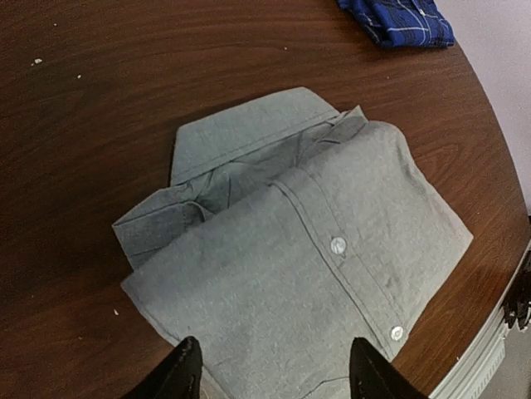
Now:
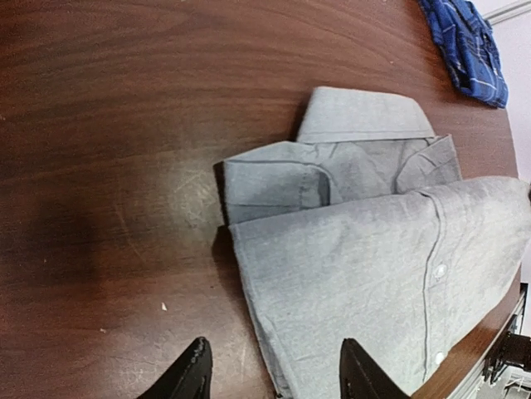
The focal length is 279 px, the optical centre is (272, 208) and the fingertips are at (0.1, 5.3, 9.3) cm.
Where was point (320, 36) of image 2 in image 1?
[201, 56]
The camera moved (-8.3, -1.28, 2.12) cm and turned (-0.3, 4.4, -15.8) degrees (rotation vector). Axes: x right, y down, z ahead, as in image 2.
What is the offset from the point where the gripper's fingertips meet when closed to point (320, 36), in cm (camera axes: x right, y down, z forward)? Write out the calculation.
Match in image 1: (201, 56)
Lens distortion: too large to triangulate
Depth ≈ 20.2 cm
Right of the camera ≈ 4.0 cm
Down from the camera ≈ -14.4 cm
From the fingertips = (right, down, depth) − fingertips = (4.0, -14.4, 20.2) − (0.1, 5.3, 9.3) = (3.9, -19.7, 10.9) cm
Between the fingers? no
